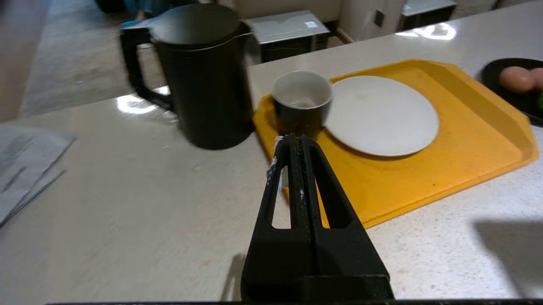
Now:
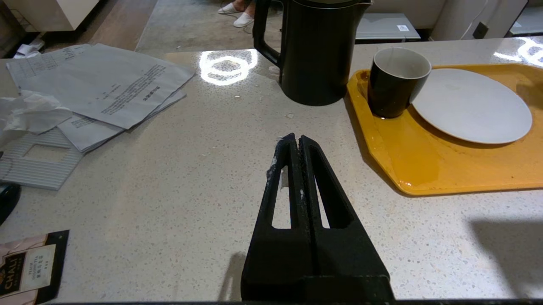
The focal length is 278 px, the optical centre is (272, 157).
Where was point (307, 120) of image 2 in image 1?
[217, 169]
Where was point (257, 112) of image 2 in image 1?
[158, 173]
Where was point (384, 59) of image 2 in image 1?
[285, 87]
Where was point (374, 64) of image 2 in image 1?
[274, 97]
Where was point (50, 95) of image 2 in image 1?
out of view
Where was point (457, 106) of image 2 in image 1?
[370, 117]
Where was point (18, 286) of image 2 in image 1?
out of view
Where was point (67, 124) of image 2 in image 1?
out of view
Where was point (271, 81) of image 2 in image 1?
[170, 128]
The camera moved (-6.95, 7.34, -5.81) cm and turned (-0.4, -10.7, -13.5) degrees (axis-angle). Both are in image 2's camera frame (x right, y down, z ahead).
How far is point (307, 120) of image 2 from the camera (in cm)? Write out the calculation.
Same point in image 1: (217, 169)
Lens distortion: small
Without the rotation = (217, 169) rotated by (0.4, 10.7, 13.5) degrees = (268, 160)
Disparity in y = 160 - 120 = 40 px
Pixels from centre = 160 - 157 = 3 px
Depth = (focal length · move down - pixels from centre · move ahead) / disparity = (278 · 7.34 - 3 · (-5.81)) / 40 = (2040.52 - (-17.43)) / 40 = 2057.95 / 40 = 51.4 cm
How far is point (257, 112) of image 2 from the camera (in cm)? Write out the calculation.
Same point in image 1: (158, 173)
Lens distortion: small
Without the rotation = (158, 173) rotated by (0.4, 10.7, 13.5) degrees = (214, 151)
Disparity in x = 214 - 257 = -43 px
Pixels from centre = 214 - 272 = -58 px
Depth = (focal length · move right - pixels from centre · move ahead) / disparity = (278 · (-6.95) - (-58) · (-5.81)) / (-43) = (-1932.1 - 336.98) / (-43) = -2269.08 / (-43) = 52.8 cm
